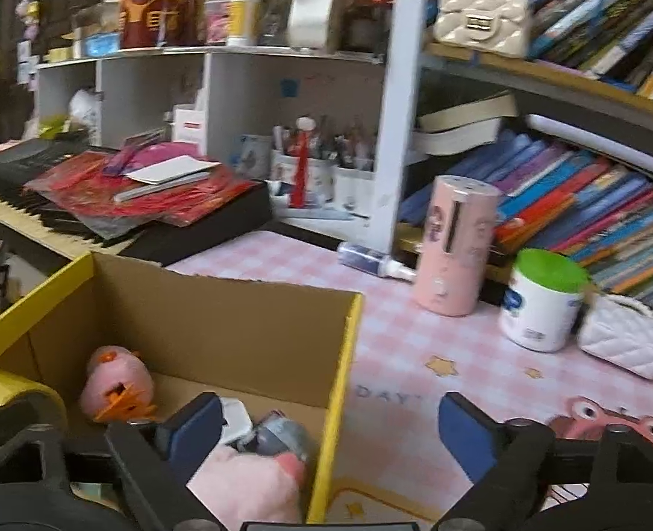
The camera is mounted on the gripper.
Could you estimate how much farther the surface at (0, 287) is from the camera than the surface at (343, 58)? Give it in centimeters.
45.6 centimetres
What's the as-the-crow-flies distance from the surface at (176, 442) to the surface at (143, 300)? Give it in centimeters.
29.3 centimetres
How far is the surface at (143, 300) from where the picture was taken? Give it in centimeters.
36.5 centimetres
